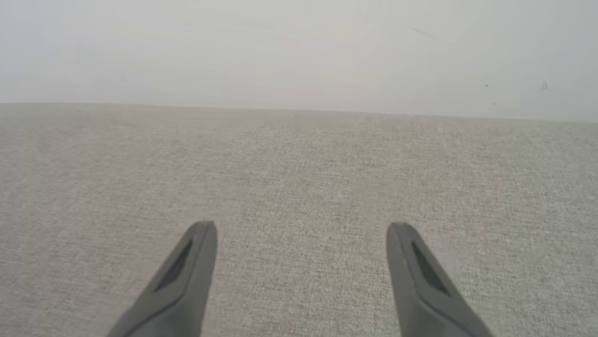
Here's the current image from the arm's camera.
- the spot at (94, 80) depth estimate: 26in.
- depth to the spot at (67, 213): 10in.
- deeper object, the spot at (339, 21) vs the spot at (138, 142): The spot at (339, 21).
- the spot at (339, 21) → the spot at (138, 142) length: 12in.
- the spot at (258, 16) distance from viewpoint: 21in.
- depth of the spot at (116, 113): 16in.
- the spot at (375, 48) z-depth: 21in.
